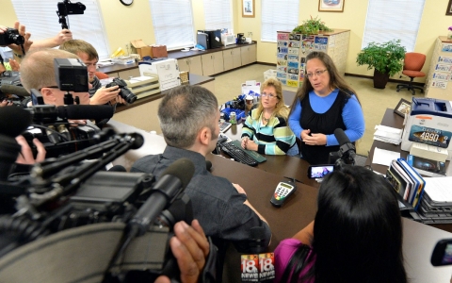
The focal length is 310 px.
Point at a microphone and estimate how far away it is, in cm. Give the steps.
Pixel: (72, 111)
Edge pixels: (31, 111), (113, 111)
Span in pixels = 113 - 31 = 82 px
True span ≈ 26.1 cm
Depth = focal length * true span / span in pixels = 310 * 26.1 / 82 = 98.7 cm
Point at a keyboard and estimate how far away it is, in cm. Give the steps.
Pixel: (237, 154)
Edge pixels: (219, 143), (256, 165)
Span in pixels = sqrt((256 - 219)^2 + (165 - 143)^2) = 43 px
True span ≈ 32.2 cm
Depth = focal length * true span / span in pixels = 310 * 32.2 / 43 = 232.1 cm
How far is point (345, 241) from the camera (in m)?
0.98
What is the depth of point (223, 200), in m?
1.12
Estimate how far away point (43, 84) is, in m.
1.62
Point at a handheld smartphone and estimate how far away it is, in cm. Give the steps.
Pixel: (319, 171)
Edge pixels: (308, 174), (333, 167)
Span in pixels = sqrt((333 - 308)^2 + (174 - 167)^2) = 26 px
True span ≈ 12.6 cm
Depth = focal length * true span / span in pixels = 310 * 12.6 / 26 = 150.2 cm
